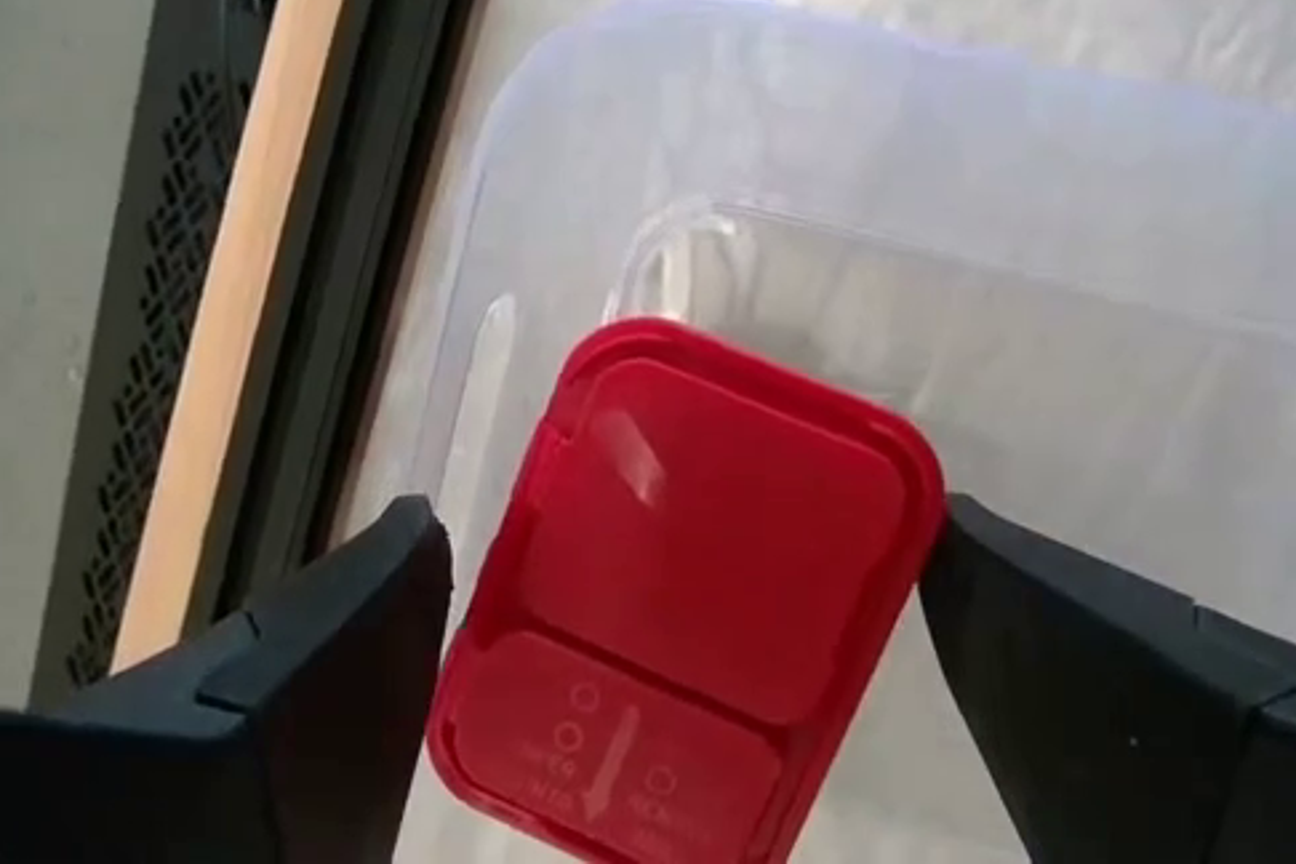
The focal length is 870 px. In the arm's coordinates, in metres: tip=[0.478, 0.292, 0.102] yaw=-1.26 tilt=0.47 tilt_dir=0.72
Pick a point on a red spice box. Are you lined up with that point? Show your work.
Red spice box: pixel (673, 604)
Going straight down, the gripper lands at: (682, 545)
Gap right in the image ≈ 0.001 m
Gap up in the image ≈ -0.004 m
Image right, in the arm's axes = (cos(yaw), sin(yaw)) = (cos(-1.26), sin(-1.26)) = (0.306, -0.952)
Image up, in the arm's axes = (-sin(yaw), cos(yaw)) = (0.952, 0.306)
Move = gap right × image right + gap up × image up = 0.001 × (0.306, -0.952) + (-0.004) × (0.952, 0.306) = (-0.004, -0.002) m
Goal = tip + move = (0.478, 0.292) + (-0.004, -0.002) = (0.474, 0.290) m
Length of the move = √((-0.004)² + (-0.002)²) = 0.004 m
Lined up (within 0.02 m)? 0.004 < 0.02, so yes
